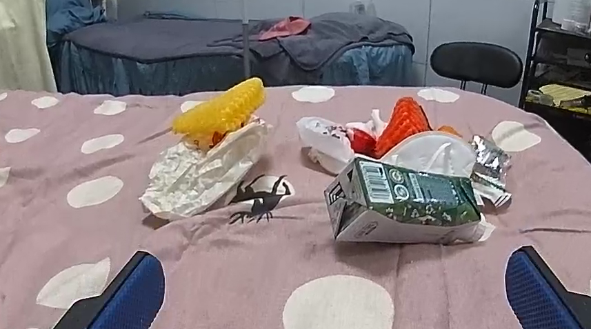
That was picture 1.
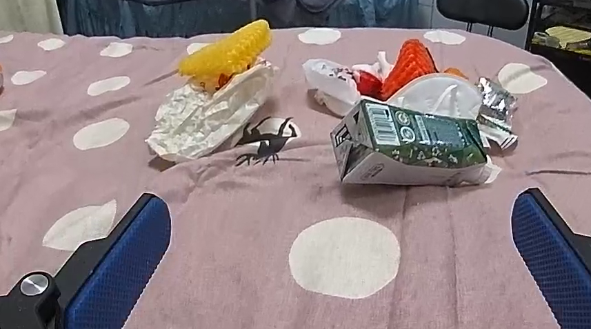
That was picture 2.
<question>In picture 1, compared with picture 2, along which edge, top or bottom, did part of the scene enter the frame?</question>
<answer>top</answer>
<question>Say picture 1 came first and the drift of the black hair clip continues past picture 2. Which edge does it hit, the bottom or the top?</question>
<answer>the top</answer>
